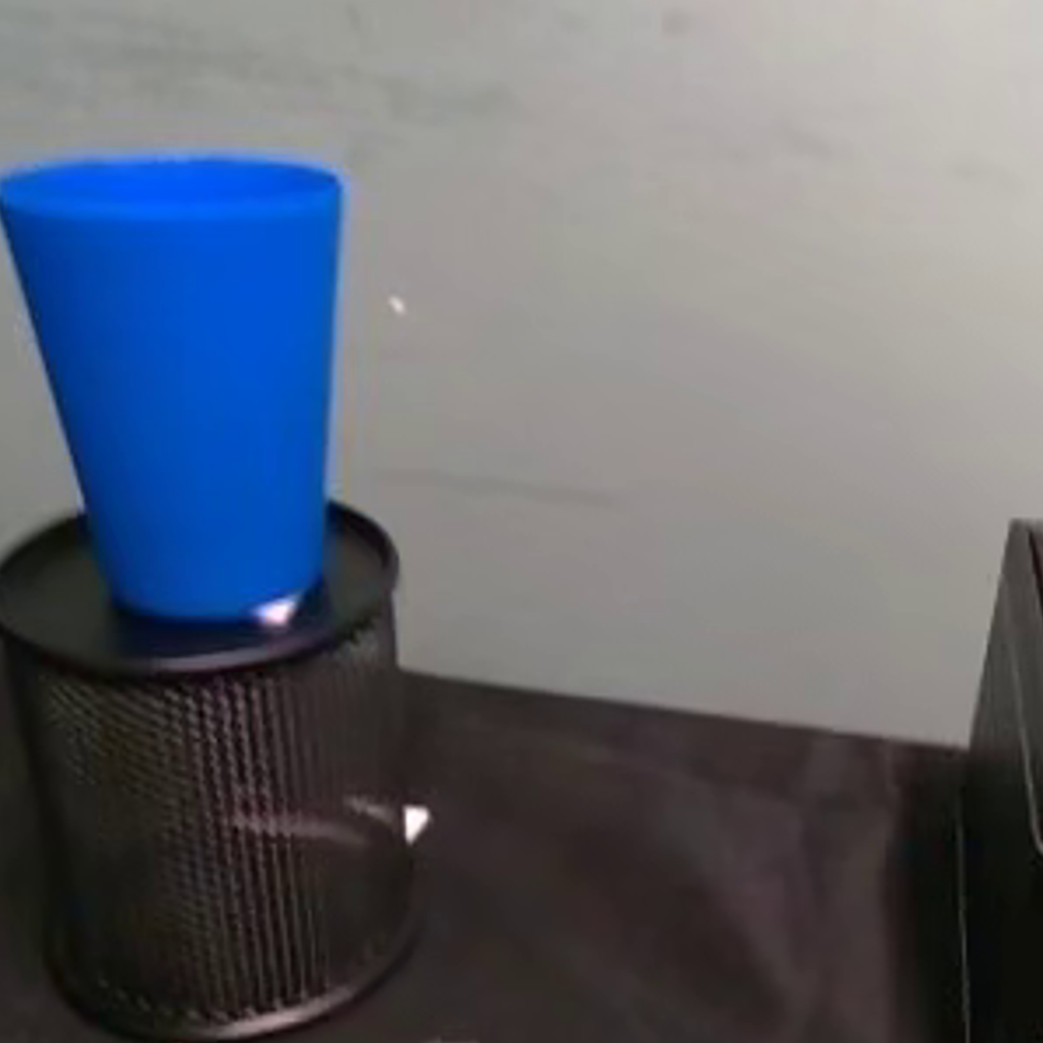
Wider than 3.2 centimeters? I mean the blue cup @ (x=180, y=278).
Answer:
yep
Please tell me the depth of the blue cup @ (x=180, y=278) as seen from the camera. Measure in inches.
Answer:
9.3 inches
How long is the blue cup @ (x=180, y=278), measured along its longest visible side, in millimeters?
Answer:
95 millimeters
